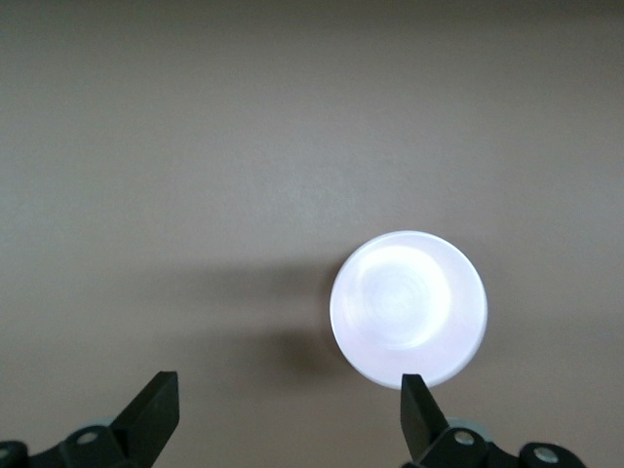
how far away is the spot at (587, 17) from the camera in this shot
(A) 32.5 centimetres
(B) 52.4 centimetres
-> (A)
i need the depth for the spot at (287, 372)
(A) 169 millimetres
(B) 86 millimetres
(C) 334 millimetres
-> (C)
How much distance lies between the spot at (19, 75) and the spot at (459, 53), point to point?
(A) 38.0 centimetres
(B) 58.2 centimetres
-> (A)
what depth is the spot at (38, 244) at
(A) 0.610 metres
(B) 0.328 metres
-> (B)
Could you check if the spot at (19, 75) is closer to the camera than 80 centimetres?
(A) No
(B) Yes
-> (B)
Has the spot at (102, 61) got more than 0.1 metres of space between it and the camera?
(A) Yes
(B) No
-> (A)
